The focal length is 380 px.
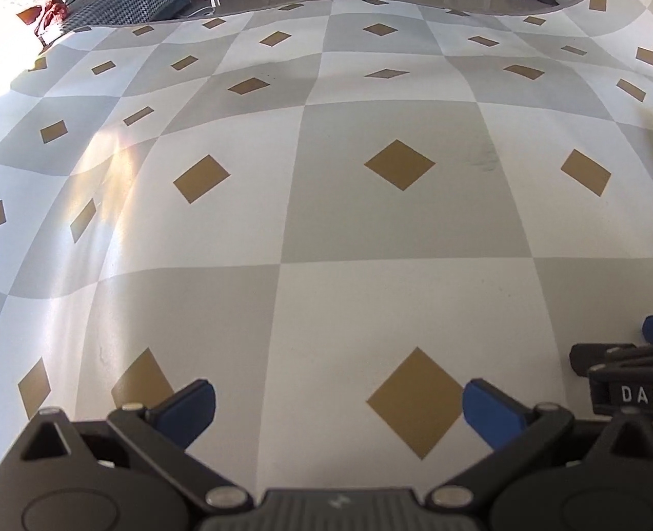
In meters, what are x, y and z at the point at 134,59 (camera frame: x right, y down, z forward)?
(-0.369, -0.403, 0.592)

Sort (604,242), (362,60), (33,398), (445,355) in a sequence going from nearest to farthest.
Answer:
1. (445,355)
2. (604,242)
3. (33,398)
4. (362,60)

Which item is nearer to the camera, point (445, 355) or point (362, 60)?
point (445, 355)

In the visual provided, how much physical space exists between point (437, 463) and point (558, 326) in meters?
0.114

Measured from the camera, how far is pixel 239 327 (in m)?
0.233

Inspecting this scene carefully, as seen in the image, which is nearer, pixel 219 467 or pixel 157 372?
pixel 219 467

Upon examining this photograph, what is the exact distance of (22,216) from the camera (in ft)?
1.229

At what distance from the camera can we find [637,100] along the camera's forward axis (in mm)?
344

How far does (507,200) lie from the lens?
0.268 meters

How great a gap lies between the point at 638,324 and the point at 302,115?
33.8 centimetres

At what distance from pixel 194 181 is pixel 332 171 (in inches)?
4.83

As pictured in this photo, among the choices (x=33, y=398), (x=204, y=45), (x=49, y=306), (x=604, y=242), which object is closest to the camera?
(x=604, y=242)

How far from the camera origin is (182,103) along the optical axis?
1.498ft

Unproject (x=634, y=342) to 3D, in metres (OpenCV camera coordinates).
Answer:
(0.202, 0.046, 0.186)

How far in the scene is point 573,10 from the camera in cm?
57.1

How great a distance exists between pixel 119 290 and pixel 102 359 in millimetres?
57

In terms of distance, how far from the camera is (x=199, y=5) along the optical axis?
1.698 meters

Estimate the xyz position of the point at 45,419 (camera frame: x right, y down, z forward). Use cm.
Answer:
(-7.4, 3.8, 7.3)

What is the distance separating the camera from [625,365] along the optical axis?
114mm

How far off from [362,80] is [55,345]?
1.394 feet

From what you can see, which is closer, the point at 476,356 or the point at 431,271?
the point at 476,356

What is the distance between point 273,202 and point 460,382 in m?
0.189

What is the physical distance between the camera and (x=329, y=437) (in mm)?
184
